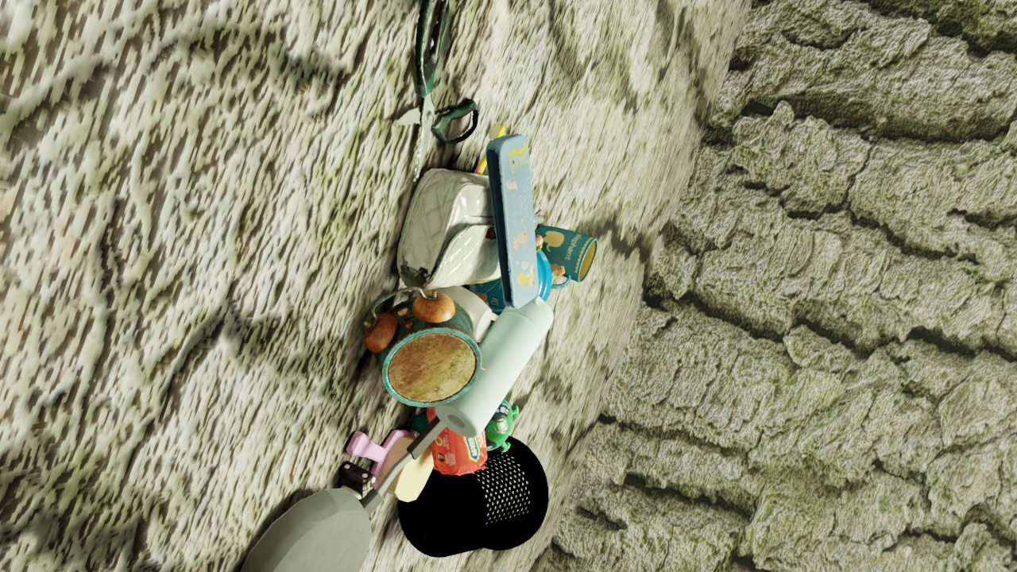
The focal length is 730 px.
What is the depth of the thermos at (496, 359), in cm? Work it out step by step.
Edge pixels: (540, 299), (451, 430)
Actual size across the line of sight: about 20.2 cm
Apparent size = sqrt((540 - 451)^2 + (430 - 299)^2) = 158 px
Distance = focal length * actual size / apparent size = 730 * 20.2 / 158 = 93.3 cm
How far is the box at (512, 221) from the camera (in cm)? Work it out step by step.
Edge pixels: (504, 135), (522, 306)
Actual size across the line of sight: about 20.5 cm
Apparent size = sqrt((522 - 504)^2 + (306 - 135)^2) = 172 px
Distance = focal length * actual size / apparent size = 730 * 20.5 / 172 = 87.0 cm
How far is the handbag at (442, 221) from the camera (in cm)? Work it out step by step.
Edge pixels: (446, 168), (446, 287)
Actual size across the line of sight: about 14.3 cm
Apparent size = 287 - 168 = 119 px
Distance = focal length * actual size / apparent size = 730 * 14.3 / 119 = 87.7 cm
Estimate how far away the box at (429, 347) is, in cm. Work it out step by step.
Edge pixels: (427, 291), (427, 406)
Actual size across the line of sight: about 15.2 cm
Apparent size = 406 - 291 = 115 px
Distance = focal length * actual size / apparent size = 730 * 15.2 / 115 = 96.5 cm
